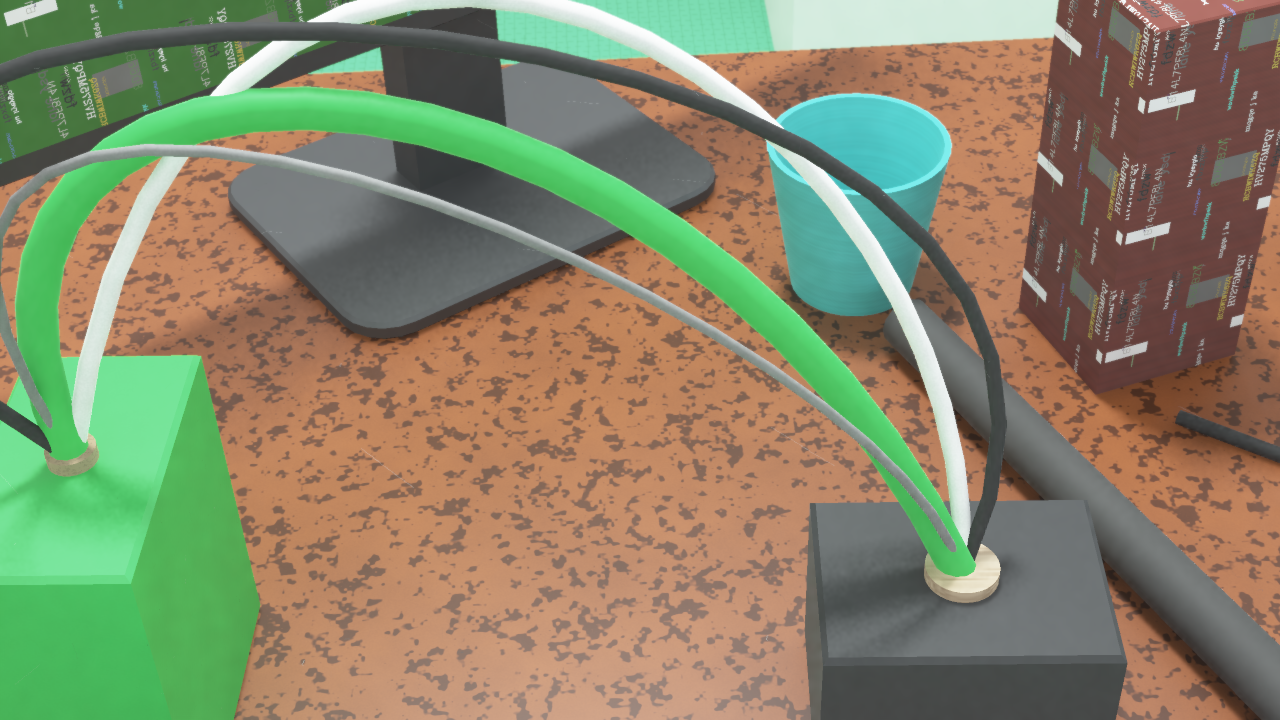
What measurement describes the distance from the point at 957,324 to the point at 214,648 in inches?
15.28

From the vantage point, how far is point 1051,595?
64.3cm

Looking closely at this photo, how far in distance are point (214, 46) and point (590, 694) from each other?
0.34 m

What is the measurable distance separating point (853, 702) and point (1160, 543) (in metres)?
0.17

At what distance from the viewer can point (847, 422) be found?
1.954 feet

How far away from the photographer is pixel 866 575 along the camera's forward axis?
65.3 cm

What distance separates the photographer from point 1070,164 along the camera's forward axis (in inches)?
31.64

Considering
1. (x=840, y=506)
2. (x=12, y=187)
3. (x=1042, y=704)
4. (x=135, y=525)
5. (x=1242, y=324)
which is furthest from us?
(x=12, y=187)

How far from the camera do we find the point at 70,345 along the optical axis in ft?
2.91

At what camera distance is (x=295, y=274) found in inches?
36.19

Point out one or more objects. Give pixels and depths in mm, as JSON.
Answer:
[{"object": "cup", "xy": [884, 158], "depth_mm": 899}]

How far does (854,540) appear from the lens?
666mm

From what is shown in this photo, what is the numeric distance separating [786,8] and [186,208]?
1633mm

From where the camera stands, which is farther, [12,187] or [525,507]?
[12,187]

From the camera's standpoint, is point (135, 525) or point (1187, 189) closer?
point (135, 525)

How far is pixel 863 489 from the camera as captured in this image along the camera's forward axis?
2.602 feet

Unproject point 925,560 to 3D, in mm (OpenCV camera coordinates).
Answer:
(101, 71, 651)

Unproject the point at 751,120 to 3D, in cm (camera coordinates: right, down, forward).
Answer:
(3.5, -7.4, 56.9)
